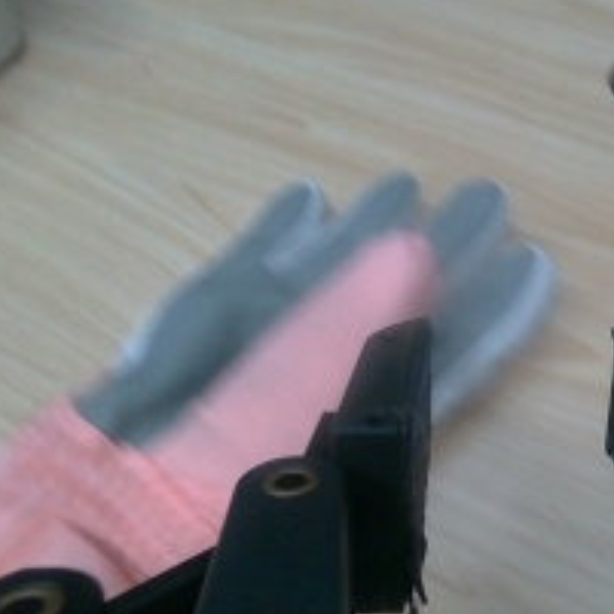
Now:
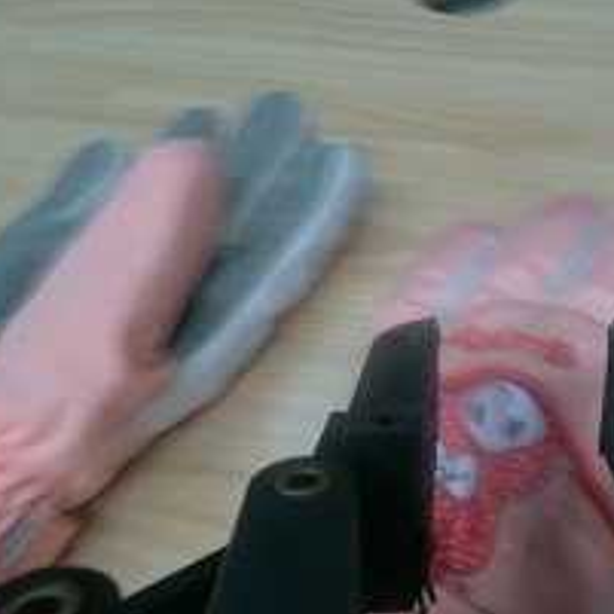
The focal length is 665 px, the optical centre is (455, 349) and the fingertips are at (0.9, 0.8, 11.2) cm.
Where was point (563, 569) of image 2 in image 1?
out of view
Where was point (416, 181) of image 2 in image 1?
[593, 288]
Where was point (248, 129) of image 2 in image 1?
[455, 212]
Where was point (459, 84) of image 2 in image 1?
out of view
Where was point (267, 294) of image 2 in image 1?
[457, 390]
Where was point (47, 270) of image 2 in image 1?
[267, 329]
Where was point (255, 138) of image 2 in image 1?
[460, 224]
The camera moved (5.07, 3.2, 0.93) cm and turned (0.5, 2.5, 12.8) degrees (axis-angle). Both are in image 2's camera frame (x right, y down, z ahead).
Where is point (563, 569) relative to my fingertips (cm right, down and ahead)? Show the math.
Same point in image 1: out of view, so can't triangulate
Depth ≈ 12.8 cm
Right of the camera = (x − centre x) × depth / focal length = (563 − 455) × 12.8 / 665 = 2.1 cm
Down from the camera = (y − centre y) × depth / focal length = (569 − 349) × 12.8 / 665 = 4.2 cm
Offset = (right, down, depth) − fingertips = (2.1, 4.2, 12.8) − (0.9, 0.8, 11.2) = (1.2, 3.4, 1.6) cm
Between the fingers? no
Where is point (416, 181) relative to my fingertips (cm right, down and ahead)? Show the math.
Same point in image 1: (593, 288)
Lens distortion: small
Without the rotation = (593, 288) rotated by (-0.5, -2.5, -12.8) degrees = (547, 269)
Disparity in x = 547 − 416 = 131 px
Pixels from centre = 547 − 455 = 92 px
Depth = (focal length × move right − pixels from centre × move ahead) / disparity = (665 × 5.07 − 92 × 0.93) / 131 = (3371.55 − 85.56) / 131 = 3285.99 / 131 = 25.1 cm
Right of the camera = (x − centre x) × depth / focal length = (416 − 455) × 25.1 / 665 = -1.5 cm
Down from the camera = (y − centre y) × depth / focal length = (181 − 349) × 25.1 / 665 = -6.3 cm
Offset = (right, down, depth) − fingertips = (-1.5, -6.3, 25.1) − (0.9, 0.8, 11.2) = (-2.4, -7.1, 13.9) cm
Between the fingers? no
